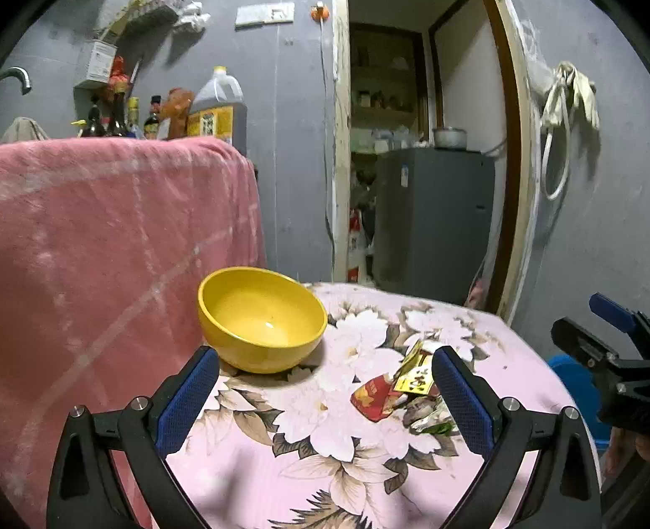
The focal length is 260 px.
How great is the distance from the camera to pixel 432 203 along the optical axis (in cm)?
106.5

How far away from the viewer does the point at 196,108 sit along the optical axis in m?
0.450

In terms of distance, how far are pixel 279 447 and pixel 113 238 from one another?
0.657ft

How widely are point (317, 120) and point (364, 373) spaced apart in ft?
2.030

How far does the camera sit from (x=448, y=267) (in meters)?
1.179

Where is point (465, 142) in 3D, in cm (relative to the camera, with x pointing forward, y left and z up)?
(111.5, -74.4, 65.4)

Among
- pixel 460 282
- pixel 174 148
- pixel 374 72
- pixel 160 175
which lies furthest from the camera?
pixel 374 72

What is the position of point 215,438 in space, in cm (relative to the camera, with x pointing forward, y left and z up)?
(15.5, 8.7, -13.6)

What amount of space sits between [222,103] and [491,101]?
134.7cm

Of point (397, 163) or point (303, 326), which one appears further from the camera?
point (397, 163)

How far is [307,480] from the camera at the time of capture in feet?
0.452

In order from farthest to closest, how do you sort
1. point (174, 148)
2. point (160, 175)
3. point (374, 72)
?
point (374, 72)
point (174, 148)
point (160, 175)

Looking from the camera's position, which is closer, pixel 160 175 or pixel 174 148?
pixel 160 175

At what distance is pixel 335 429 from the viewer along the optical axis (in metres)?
0.190

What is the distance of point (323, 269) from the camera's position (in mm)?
752

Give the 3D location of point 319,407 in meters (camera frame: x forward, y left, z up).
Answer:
(0.214, 0.005, -0.132)

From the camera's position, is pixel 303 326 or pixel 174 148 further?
pixel 303 326

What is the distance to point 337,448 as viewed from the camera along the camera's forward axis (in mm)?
170

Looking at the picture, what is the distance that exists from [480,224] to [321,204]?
0.905 m

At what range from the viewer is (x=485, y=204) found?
1093 mm

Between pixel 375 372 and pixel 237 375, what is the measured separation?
0.487 ft

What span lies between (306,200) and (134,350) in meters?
0.590

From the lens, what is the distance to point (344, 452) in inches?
6.52
